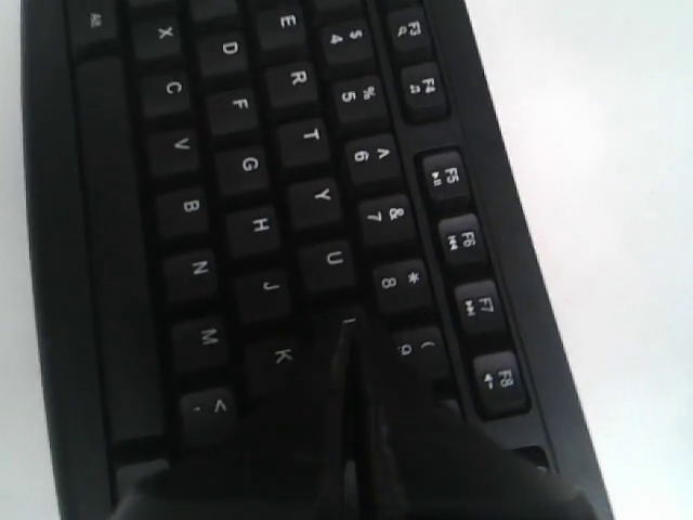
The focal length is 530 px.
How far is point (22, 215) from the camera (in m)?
0.17
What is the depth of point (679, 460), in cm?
15.1
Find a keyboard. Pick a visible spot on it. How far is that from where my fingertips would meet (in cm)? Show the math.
Where the fingertips would meet: pixel (352, 389), depth ≈ 12.0 cm
Keyboard: pixel (256, 172), depth ≈ 15.5 cm
Forward = object depth - fingertip depth = 15.5 - 12.0 = 3.5 cm
Right of the fingertips ≈ -2.8 cm
Down from the fingertips ≈ -5.3 cm
Total distance = √(forward² + right² + down²) = √(3.5² + (-2.8)² + (-5.3)²) = 6.9 cm
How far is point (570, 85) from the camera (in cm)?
17.5
